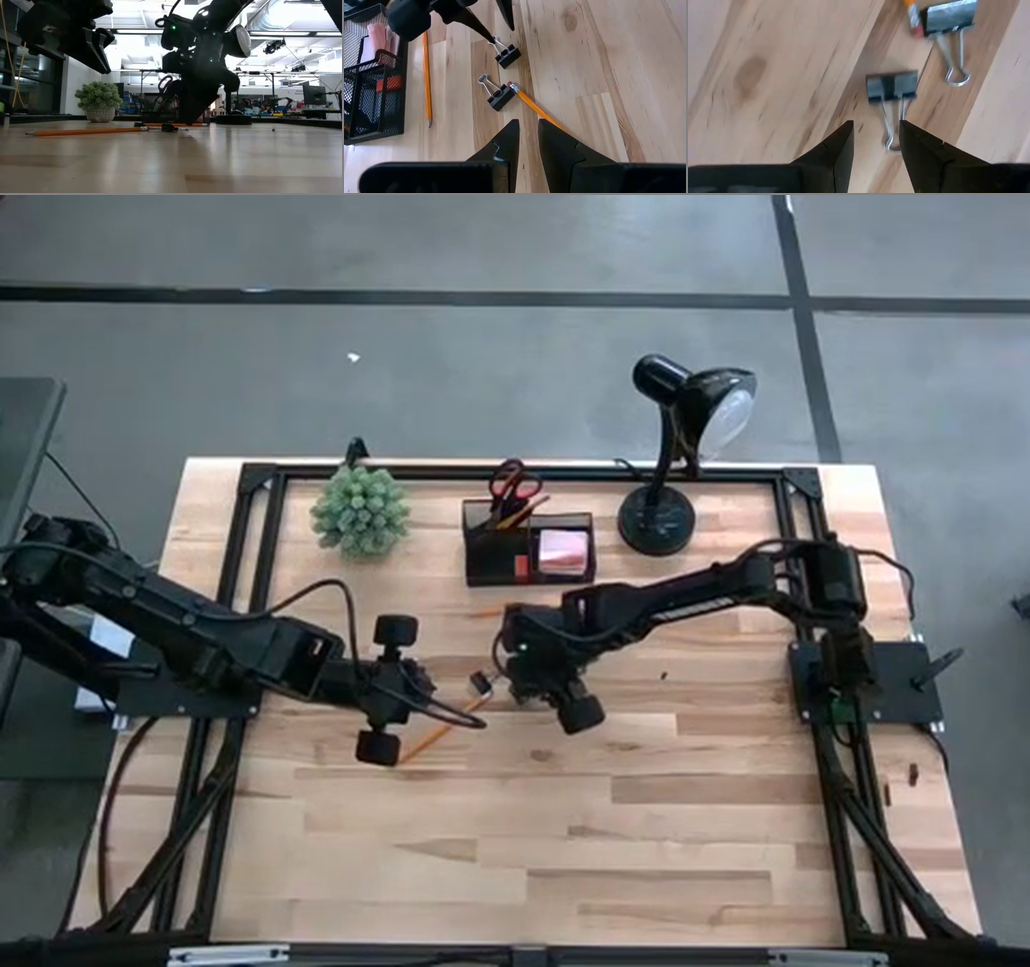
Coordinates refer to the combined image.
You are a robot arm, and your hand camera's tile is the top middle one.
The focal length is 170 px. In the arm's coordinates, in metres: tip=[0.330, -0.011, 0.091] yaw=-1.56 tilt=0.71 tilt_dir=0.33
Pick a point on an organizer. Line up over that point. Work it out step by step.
Organizer: pixel (371, 96)
Spot straight below the gripper: (548, 141)
Offset right in the image ≈ -0.290 m
Offset up in the image ≈ 0.077 m
Image right, in the arm's axes = (cos(yaw), sin(yaw)) = (cos(-1.56), sin(-1.56)) = (0.011, -1.000)
Image up, in the arm's axes = (-sin(yaw), cos(yaw)) = (1.000, 0.011)
Move = offset right × image right + offset up × image up = -0.290 × (0.011, -1.000) + 0.077 × (1.000, 0.011) = (0.074, 0.291) m
Target = tip + move = (0.330, -0.011) + (0.074, 0.291) = (0.404, 0.280) m
Distance to move = √(0.074² + 0.291²) = 0.300 m
Already lined up (within 0.02 m)? 0.300 ≥ 0.02, so no
